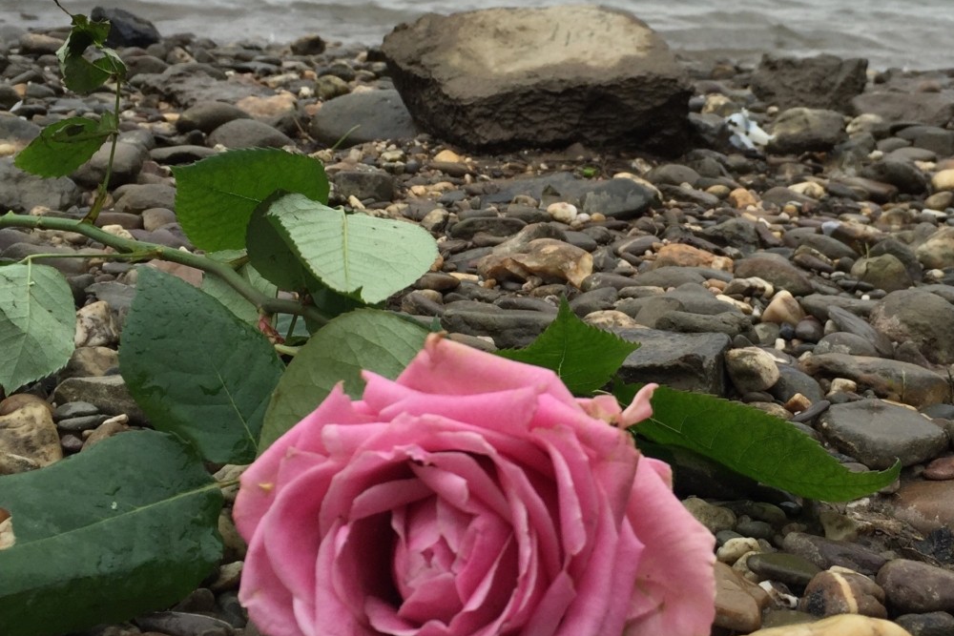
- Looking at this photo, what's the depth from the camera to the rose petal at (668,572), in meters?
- 0.347 m.
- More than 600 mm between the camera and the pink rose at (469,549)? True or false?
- False
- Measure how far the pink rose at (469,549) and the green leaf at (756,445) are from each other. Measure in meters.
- About 0.138 m, straight-line.
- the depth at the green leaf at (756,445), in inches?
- Its depth is about 17.4 in.
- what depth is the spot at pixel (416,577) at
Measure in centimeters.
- It's 32.3 cm away.
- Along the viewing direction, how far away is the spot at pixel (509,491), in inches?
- Maybe 12.6 in.
